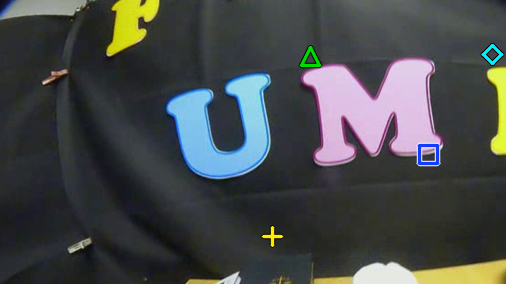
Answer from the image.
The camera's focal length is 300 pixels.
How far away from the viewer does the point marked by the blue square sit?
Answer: ~702 millimeters
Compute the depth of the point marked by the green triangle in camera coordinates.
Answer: ~776 millimeters
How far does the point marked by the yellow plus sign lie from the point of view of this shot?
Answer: ~850 millimeters
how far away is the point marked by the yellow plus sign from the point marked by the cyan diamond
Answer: ~909 millimeters
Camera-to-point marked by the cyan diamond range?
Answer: ~623 millimeters
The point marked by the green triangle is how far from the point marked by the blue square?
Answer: ~445 millimeters
